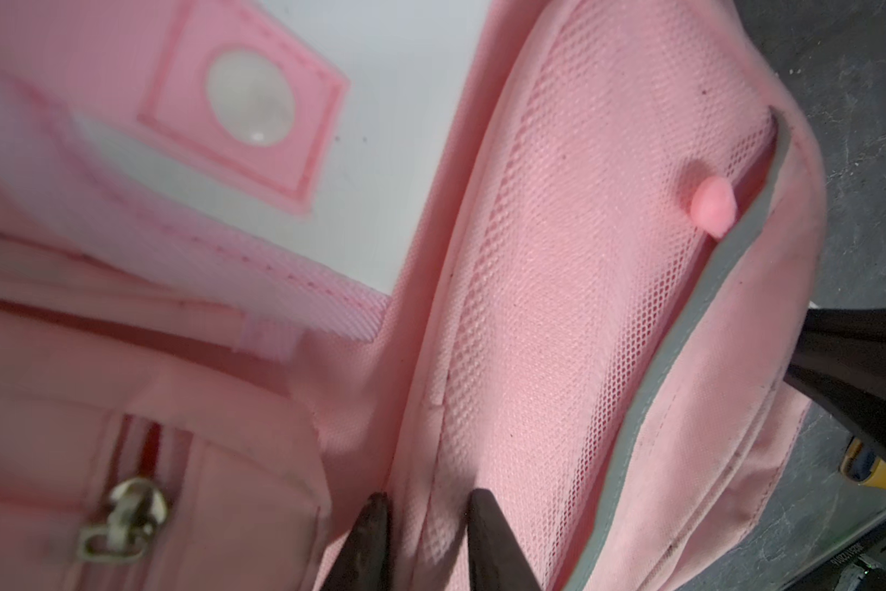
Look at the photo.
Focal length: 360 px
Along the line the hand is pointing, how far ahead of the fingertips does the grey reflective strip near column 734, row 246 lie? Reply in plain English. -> Ignoring sideways offset, the grey reflective strip near column 734, row 246 is ahead of the fingertips along the gripper's pointing direction by 5.2 cm.
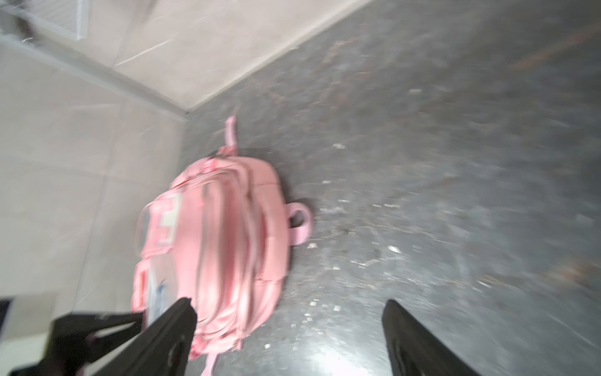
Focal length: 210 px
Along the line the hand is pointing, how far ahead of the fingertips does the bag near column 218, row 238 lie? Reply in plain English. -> Ignoring sideways offset, the bag near column 218, row 238 is ahead of the fingertips along the gripper's pointing direction by 20.4 cm.
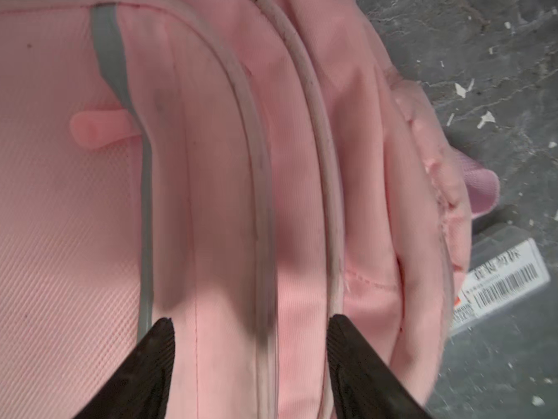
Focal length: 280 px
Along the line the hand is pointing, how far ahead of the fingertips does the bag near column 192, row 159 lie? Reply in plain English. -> Ignoring sideways offset, the bag near column 192, row 159 is ahead of the fingertips along the gripper's pointing direction by 3.7 cm.
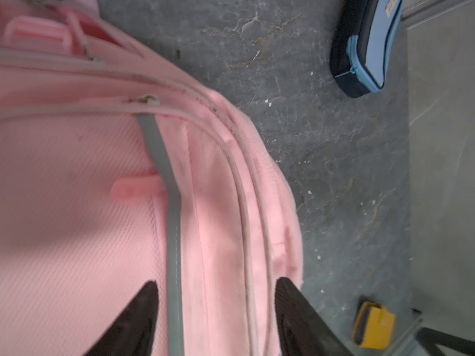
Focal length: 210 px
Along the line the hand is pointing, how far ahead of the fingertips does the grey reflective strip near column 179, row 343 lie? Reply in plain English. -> Ignoring sideways offset, the grey reflective strip near column 179, row 343 is ahead of the fingertips along the gripper's pointing direction by 1.8 cm.
